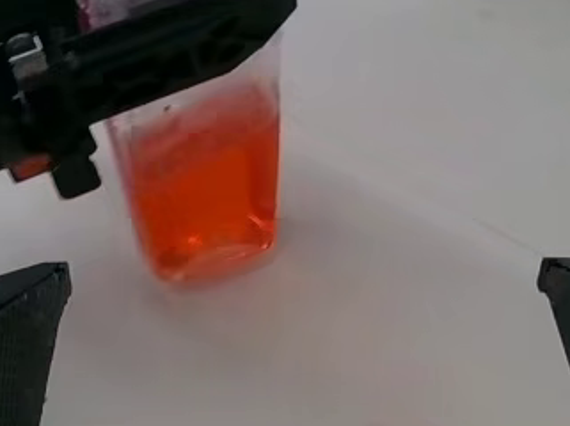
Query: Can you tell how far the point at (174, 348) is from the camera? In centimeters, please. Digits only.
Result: 26.4
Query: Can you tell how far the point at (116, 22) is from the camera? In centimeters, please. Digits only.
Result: 18.7
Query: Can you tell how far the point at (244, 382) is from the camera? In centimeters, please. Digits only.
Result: 25.3
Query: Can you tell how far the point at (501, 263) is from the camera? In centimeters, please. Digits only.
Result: 28.7
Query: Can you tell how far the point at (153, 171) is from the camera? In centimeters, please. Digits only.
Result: 23.4
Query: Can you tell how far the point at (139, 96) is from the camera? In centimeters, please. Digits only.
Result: 19.2
